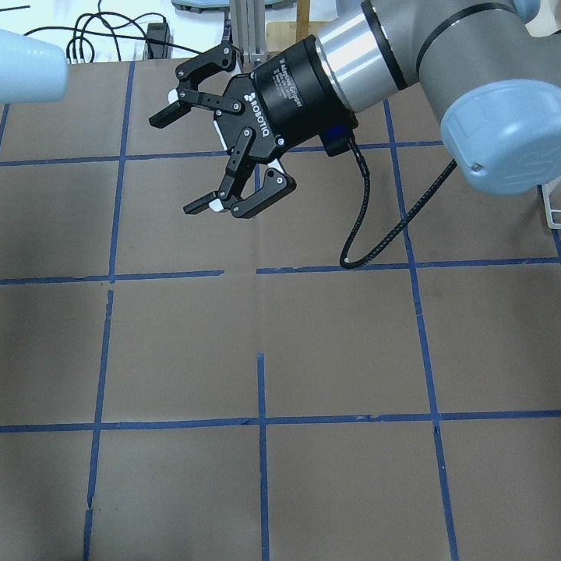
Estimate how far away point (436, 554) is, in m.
0.700
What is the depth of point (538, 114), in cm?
31.7
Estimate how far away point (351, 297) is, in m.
0.861
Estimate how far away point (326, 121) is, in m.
0.447
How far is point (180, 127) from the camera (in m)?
1.019
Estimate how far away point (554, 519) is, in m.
0.716
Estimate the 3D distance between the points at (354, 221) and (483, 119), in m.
0.584
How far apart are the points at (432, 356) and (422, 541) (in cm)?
25.2
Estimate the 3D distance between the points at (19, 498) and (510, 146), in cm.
75.3
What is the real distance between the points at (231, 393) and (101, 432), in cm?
19.6
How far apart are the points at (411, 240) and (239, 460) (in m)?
0.444
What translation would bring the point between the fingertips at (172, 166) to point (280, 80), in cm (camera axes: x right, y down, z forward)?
9.8, -5.0, -8.7
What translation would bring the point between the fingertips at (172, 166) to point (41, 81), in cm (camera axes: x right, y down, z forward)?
-13.8, -9.4, 3.3
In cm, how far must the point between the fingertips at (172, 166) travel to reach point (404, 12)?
24.1
